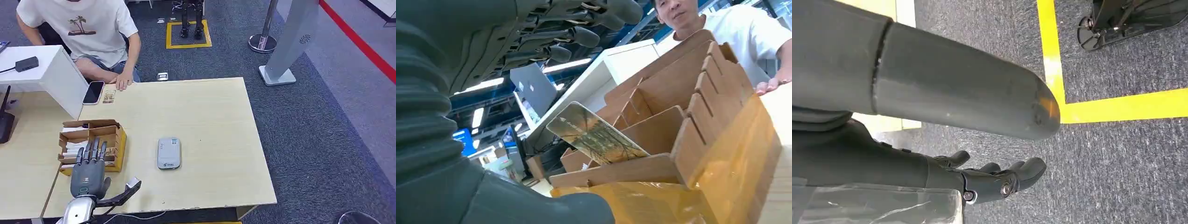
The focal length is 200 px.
- Relative to the camera, is the surface at 728,55 nearer than the surface at 580,109? Return a boolean.
- false
- Give me the range from the camera to the surface at 617,202. Answer in cm.
- 16.0 centimeters
- depth of the surface at 591,169
Answer in cm.
- 17.8 centimeters
- The surface at 580,109 is how far from the surface at 617,202? Answer in cm.
- 8.9 centimeters
